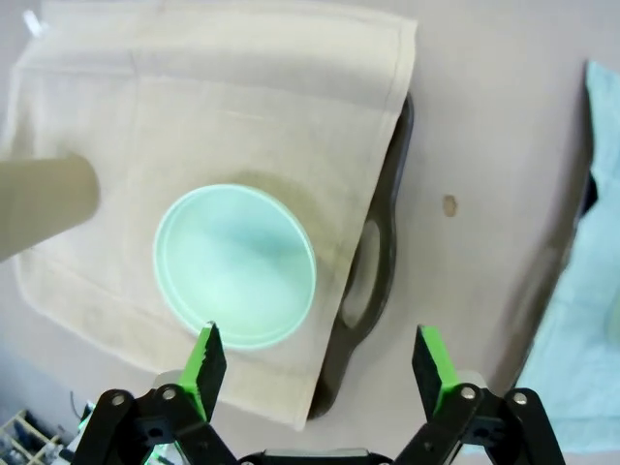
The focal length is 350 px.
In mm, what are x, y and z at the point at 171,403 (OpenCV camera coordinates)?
(-40, 47, 88)

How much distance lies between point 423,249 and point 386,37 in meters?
0.155

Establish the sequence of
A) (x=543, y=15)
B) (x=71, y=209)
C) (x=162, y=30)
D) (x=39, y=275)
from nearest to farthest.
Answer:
(x=543, y=15)
(x=162, y=30)
(x=71, y=209)
(x=39, y=275)

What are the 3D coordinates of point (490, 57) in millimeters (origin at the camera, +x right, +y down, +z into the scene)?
(126, -127, 203)

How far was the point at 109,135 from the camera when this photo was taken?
10.48 inches

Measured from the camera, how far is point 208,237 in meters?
0.251

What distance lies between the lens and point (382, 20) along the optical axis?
21.1 cm

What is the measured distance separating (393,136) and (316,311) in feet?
0.472

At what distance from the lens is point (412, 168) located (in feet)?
0.777

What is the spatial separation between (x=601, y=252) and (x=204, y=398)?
0.938 feet

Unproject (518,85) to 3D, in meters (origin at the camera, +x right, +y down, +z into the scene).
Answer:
(0.148, -0.109, 0.204)

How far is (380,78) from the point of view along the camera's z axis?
0.201 meters

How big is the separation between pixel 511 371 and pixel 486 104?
8.85 inches

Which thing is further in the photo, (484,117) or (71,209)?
(71,209)

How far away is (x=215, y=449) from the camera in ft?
0.246

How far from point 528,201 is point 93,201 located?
0.370 metres

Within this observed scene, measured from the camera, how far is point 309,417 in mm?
279

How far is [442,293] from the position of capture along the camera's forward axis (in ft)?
0.841

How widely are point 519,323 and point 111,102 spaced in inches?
15.54

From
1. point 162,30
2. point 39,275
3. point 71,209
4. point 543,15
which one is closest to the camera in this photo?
point 543,15

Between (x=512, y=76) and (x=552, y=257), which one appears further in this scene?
(x=552, y=257)

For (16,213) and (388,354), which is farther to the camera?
(388,354)

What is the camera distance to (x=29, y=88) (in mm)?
262
